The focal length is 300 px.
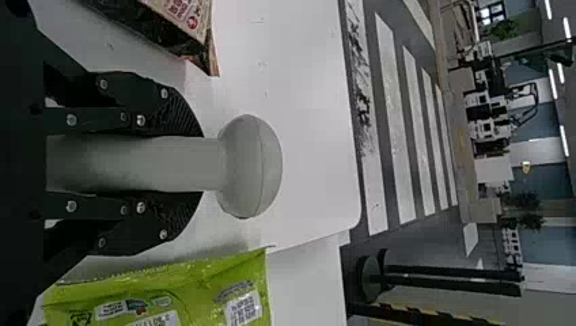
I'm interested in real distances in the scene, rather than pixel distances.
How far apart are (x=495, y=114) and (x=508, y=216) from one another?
627.0cm

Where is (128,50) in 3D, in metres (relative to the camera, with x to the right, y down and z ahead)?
(-0.124, -0.084, 0.221)

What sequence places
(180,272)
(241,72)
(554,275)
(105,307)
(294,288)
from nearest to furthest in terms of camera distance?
1. (105,307)
2. (180,272)
3. (241,72)
4. (294,288)
5. (554,275)

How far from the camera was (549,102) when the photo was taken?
1144.8cm

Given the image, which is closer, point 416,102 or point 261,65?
point 261,65

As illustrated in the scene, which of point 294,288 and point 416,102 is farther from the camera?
point 416,102

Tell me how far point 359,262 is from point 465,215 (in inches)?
178.03

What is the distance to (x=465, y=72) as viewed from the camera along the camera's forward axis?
5766 millimetres

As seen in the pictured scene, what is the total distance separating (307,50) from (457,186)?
6122mm

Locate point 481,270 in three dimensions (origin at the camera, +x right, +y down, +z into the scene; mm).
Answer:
(1317, 763, 2039)

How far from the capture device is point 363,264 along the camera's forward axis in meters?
2.073

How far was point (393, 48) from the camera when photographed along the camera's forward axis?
350.2cm

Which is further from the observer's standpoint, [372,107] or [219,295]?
[372,107]

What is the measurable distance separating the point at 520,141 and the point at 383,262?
42.905 feet

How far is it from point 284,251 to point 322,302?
121 mm

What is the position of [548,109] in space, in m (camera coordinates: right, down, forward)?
(10.068, -2.068, 11.531)

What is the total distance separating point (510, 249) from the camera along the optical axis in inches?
469.64

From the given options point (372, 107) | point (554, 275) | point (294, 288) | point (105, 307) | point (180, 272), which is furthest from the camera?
point (554, 275)

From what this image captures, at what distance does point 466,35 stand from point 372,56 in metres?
7.660

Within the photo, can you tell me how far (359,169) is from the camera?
2288 millimetres

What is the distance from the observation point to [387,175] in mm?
2751

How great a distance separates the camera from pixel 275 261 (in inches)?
14.65

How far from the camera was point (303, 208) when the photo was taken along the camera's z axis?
0.368 m
